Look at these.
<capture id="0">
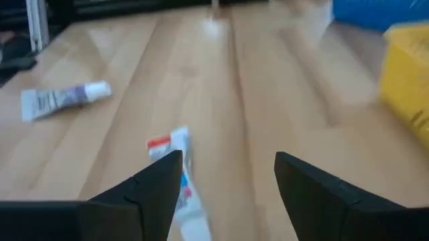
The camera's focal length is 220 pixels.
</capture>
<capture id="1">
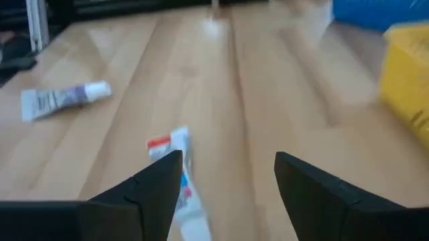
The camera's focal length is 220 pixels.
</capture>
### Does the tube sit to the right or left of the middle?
Left.

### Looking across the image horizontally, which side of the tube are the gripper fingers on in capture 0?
Right.

